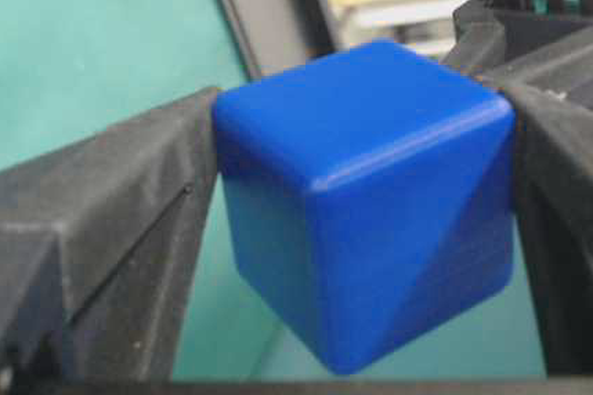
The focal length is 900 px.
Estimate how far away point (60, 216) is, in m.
0.093
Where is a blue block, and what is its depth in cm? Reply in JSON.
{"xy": [366, 155], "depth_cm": 13.9}
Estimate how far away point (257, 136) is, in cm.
14.8
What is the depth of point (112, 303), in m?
0.119
